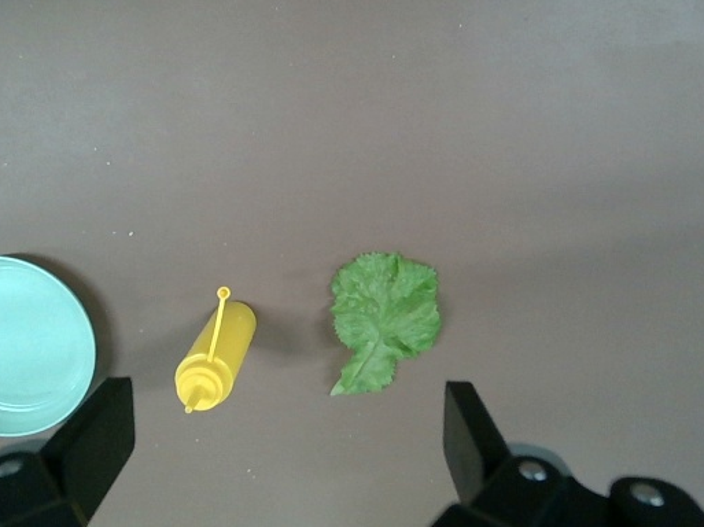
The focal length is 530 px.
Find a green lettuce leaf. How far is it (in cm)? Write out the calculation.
Location: (387, 320)
Endpoints: (385, 254), (385, 384)
Span in pixels = 384 − 254 = 130 px
Physical span ≈ 14.1 cm
Distance from the camera = focal length × physical span ÷ span in pixels = 530 × 14.1 ÷ 130 = 57.5 cm
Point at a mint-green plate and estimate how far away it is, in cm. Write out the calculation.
Location: (0, 335)
Endpoints: (1, 257), (1, 435)
Span in pixels = 435 − 257 = 178 px
Physical span ≈ 19.5 cm
Distance from the camera = focal length × physical span ÷ span in pixels = 530 × 19.5 ÷ 178 = 58.1 cm
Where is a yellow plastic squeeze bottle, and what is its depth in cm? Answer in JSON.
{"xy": [207, 372], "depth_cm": 42.1}
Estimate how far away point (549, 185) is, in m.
0.547
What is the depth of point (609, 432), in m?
0.580
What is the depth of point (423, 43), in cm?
53.1
